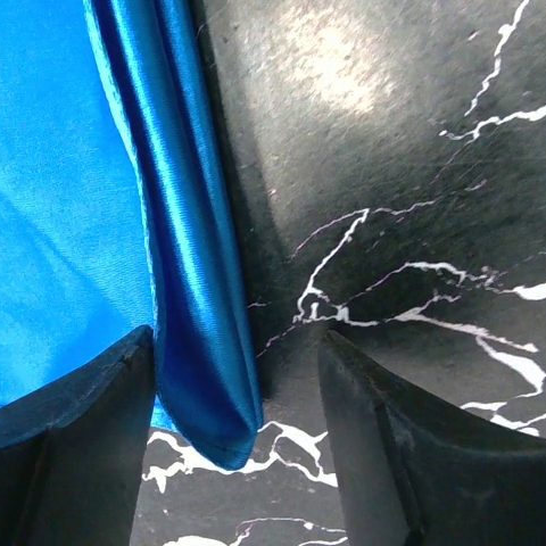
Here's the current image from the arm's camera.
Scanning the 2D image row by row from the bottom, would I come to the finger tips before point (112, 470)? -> No
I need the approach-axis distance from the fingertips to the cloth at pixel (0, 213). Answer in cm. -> 4.6
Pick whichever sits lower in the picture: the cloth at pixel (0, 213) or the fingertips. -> The fingertips
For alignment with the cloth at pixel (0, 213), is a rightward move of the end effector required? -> No
